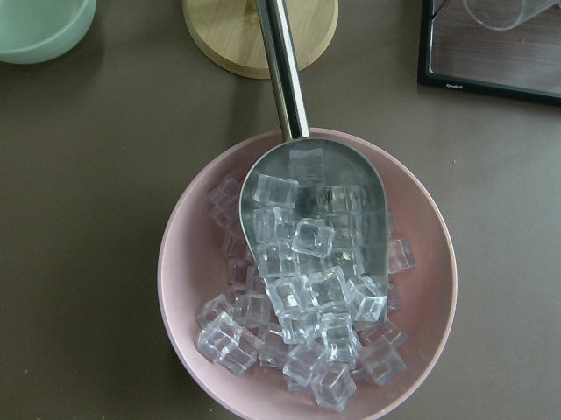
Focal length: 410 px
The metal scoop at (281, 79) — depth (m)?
0.259m
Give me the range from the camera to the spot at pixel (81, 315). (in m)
0.343m
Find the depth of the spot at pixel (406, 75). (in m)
0.403m
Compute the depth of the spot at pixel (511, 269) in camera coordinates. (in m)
0.380m
